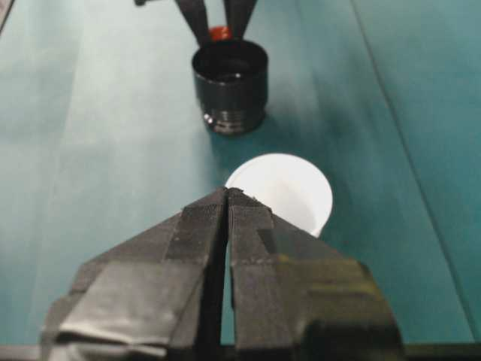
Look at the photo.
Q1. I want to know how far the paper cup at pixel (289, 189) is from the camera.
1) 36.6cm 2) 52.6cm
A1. 1

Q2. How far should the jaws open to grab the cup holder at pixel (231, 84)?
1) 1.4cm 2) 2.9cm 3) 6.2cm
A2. 3

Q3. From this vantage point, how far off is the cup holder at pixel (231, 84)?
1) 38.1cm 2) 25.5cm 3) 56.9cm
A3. 1

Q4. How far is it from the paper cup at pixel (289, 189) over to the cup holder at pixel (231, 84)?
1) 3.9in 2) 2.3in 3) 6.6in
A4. 1

